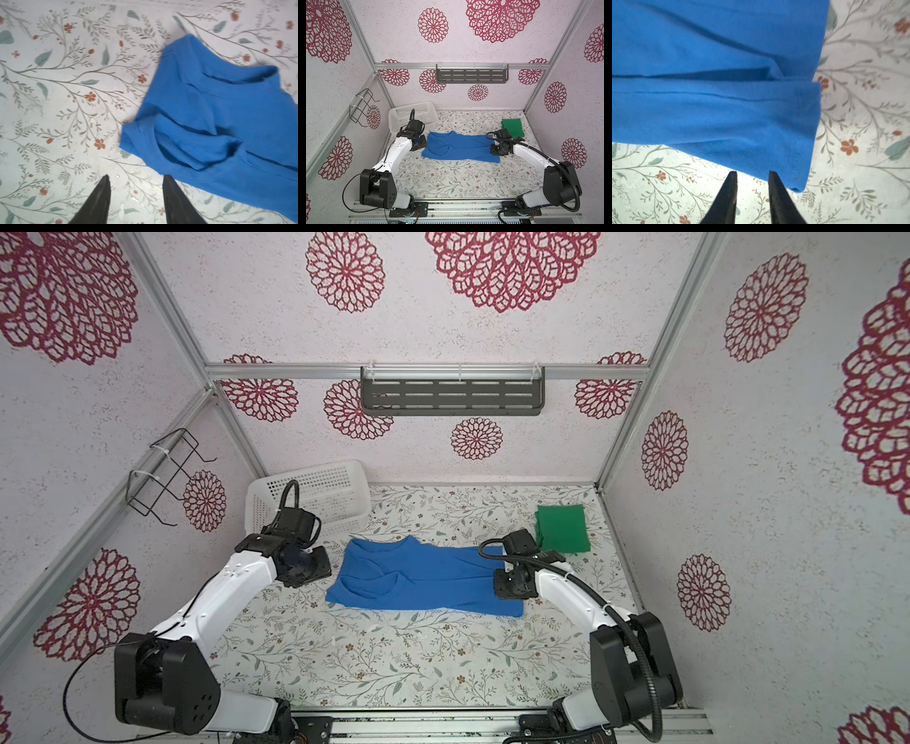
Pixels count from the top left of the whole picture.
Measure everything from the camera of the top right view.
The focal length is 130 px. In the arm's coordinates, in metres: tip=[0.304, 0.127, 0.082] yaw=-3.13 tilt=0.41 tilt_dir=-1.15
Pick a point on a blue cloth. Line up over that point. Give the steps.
Blue cloth: at (689, 83)
Where the gripper would land: (761, 144)
Gap right in the image ~ -0.075 m
Gap up in the image ~ 0.069 m
Image right, in the arm's axes = (cos(yaw), sin(yaw)) = (cos(-3.13), sin(-3.13)) = (-1.000, -0.012)
Image up, in the arm's axes = (-sin(yaw), cos(yaw)) = (0.012, -1.000)
Move = gap right * image right + gap up * image up = -0.075 * (-1.000, -0.012) + 0.069 * (0.012, -1.000) = (0.076, -0.068) m
New position = tip + move = (0.304, 0.127) + (0.076, -0.068) = (0.380, 0.059) m
Distance to move = sqrt(0.076**2 + (-0.068)**2) = 0.102 m
Lined up to begin with (within 0.02 m)? 0.102 >= 0.02, so no
